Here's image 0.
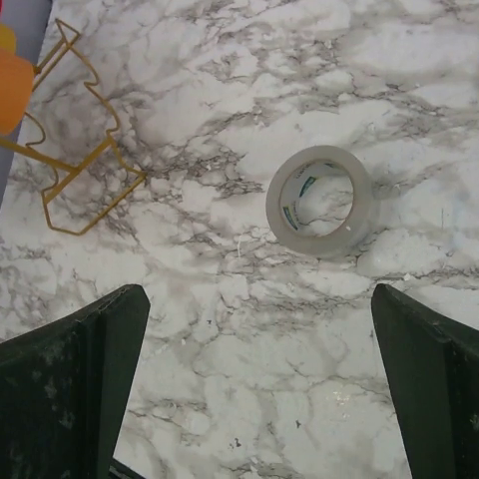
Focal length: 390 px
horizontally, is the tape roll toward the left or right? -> right
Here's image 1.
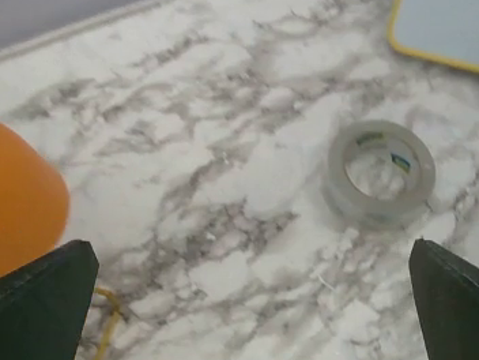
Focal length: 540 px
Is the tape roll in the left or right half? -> right
